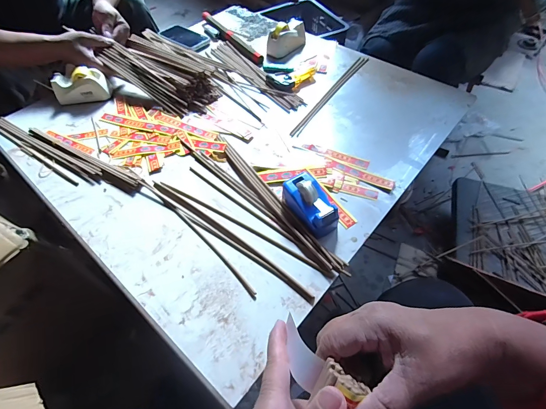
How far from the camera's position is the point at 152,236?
0.500 m

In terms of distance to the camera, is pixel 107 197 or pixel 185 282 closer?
pixel 185 282

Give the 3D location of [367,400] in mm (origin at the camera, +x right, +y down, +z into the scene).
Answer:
(58, 121, 187)

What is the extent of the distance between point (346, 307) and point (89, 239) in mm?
669

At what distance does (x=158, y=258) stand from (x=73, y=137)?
37.3cm

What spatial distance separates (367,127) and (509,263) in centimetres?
54.2

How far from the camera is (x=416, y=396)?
0.183 meters

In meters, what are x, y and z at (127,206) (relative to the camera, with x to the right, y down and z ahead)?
(-0.259, 0.003, 0.539)

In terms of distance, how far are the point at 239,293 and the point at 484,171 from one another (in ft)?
3.513

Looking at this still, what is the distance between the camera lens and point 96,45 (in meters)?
0.709

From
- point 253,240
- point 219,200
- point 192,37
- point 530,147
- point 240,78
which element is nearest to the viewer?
point 253,240

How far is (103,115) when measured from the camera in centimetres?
68.6

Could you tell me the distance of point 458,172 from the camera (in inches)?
43.29

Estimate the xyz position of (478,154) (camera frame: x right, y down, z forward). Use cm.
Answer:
(78.6, -19.2, 115.6)

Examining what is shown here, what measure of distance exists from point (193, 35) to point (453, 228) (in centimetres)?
92.7

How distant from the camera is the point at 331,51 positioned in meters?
0.816

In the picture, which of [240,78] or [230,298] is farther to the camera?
[240,78]

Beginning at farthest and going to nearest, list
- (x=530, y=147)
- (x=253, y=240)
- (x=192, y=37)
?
(x=530, y=147) → (x=192, y=37) → (x=253, y=240)

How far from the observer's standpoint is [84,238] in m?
0.499

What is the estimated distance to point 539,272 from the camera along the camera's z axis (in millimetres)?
770

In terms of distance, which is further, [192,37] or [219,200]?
[192,37]

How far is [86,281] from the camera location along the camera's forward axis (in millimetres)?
700

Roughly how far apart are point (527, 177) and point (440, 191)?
33.2 cm
